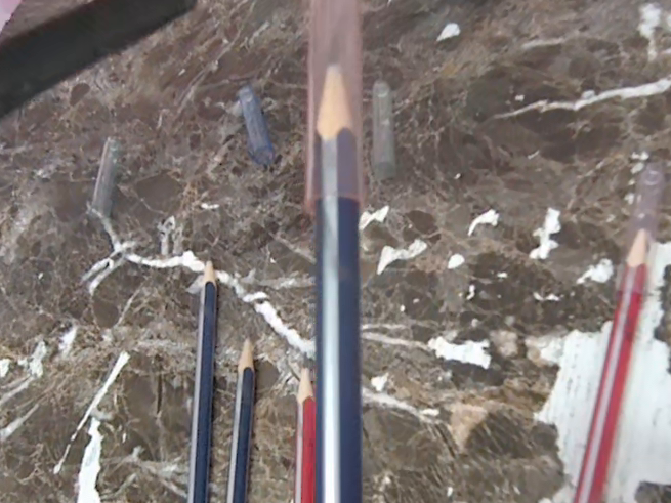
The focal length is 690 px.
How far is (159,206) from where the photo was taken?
348 millimetres

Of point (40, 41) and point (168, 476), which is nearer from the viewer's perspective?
point (40, 41)

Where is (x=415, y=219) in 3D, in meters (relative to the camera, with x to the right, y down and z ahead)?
(0.032, -0.011, 0.277)

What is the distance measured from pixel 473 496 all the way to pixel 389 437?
0.035 m

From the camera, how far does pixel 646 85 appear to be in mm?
264

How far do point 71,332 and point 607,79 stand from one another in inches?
10.22

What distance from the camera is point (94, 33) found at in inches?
5.40

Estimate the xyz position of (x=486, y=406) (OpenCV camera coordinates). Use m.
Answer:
(0.050, 0.049, 0.227)

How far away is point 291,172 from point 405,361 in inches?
4.38

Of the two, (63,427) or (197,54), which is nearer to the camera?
(63,427)

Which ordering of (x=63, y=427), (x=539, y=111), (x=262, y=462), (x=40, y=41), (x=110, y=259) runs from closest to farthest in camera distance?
(x=40, y=41)
(x=262, y=462)
(x=539, y=111)
(x=63, y=427)
(x=110, y=259)

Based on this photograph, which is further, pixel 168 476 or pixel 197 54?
pixel 197 54

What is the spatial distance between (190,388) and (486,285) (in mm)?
127

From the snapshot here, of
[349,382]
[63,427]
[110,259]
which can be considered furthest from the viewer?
[110,259]

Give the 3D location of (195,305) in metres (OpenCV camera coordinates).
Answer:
(-0.063, 0.023, 0.304)

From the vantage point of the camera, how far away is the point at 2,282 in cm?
37.1

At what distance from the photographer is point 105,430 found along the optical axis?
0.290m

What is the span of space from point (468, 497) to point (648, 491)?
0.052 m

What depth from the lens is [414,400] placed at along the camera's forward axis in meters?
0.239

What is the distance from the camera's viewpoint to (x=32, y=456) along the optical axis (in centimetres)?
30.0

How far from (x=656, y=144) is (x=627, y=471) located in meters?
0.112

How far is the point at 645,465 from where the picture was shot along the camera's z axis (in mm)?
199

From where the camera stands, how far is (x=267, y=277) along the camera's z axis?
0.969 ft
